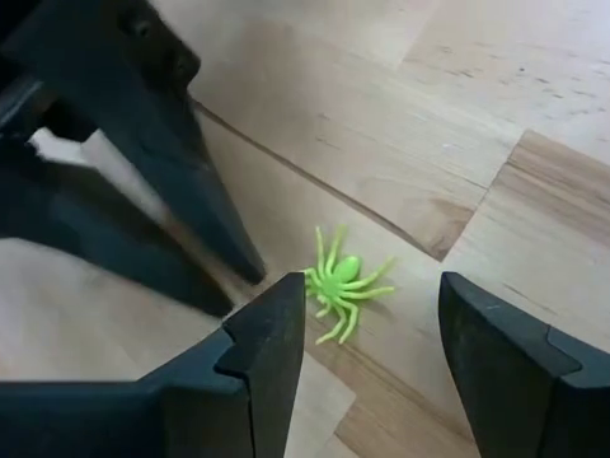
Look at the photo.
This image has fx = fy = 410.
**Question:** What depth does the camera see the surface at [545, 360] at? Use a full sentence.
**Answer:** Looking through the camera, the surface at [545, 360] is about 6.1 cm away.

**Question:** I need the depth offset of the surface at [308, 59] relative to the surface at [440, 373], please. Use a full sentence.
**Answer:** The distance from the camera to the surface at [308, 59] minus the distance to the surface at [440, 373] comes out to 3.7 cm.

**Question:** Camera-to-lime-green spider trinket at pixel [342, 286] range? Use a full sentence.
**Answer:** The lime-green spider trinket at pixel [342, 286] appears at a camera distance of 12.3 cm.

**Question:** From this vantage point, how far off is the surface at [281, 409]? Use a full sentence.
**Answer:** The estimated depth of the surface at [281, 409] from the camera is 7.9 cm.

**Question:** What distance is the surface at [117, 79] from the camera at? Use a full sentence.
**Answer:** Seen from the camera, the surface at [117, 79] lies at a depth of 10.1 cm.

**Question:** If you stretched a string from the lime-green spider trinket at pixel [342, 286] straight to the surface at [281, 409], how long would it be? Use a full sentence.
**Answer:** The lime-green spider trinket at pixel [342, 286] and the surface at [281, 409] sit about 5.0 cm from each other.

